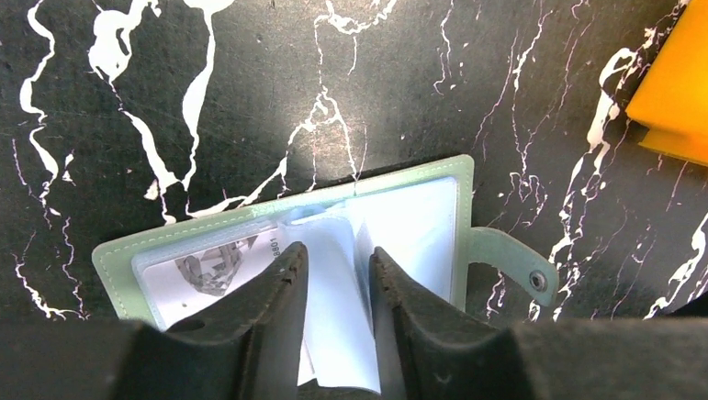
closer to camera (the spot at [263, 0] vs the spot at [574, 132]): The spot at [263, 0]
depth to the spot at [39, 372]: 3.0 centimeters
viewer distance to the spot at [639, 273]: 28.2 centimeters
